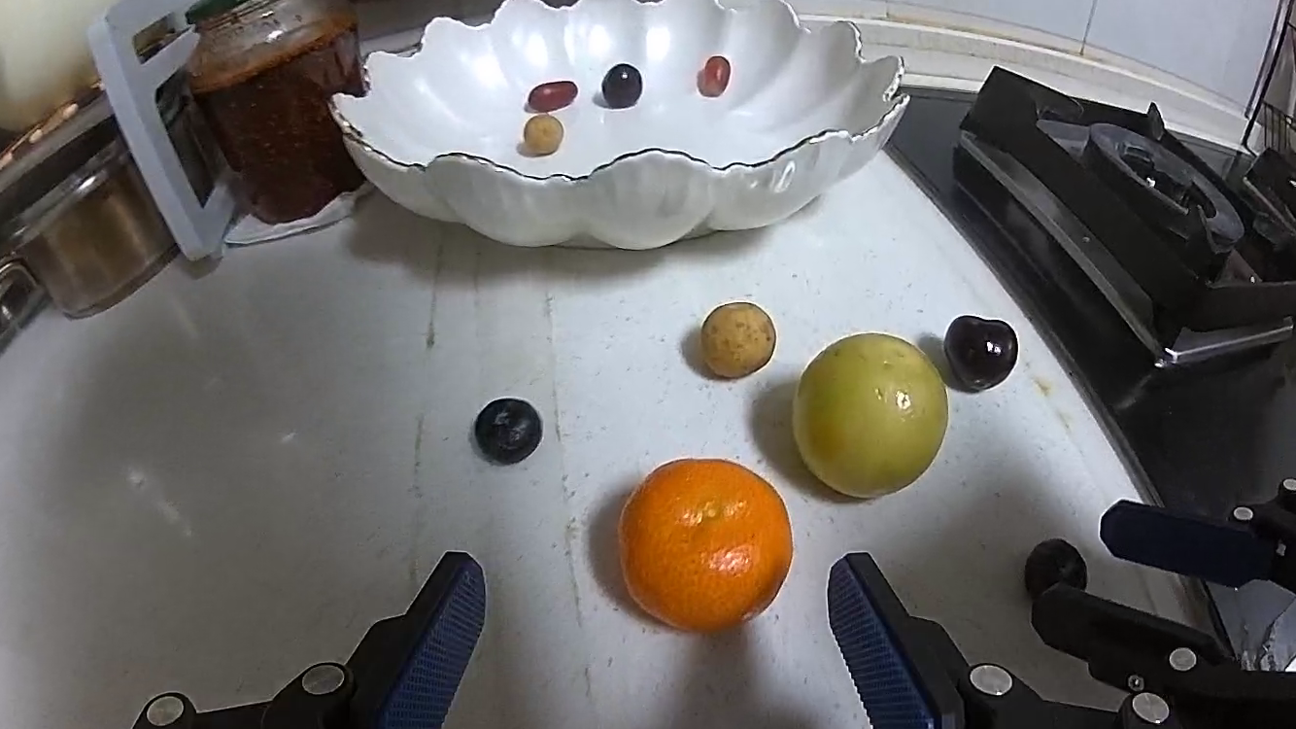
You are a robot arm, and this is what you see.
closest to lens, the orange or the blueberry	The orange.
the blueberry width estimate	2.2 cm.
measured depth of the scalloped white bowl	19.1 cm.
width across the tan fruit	2.7 cm.
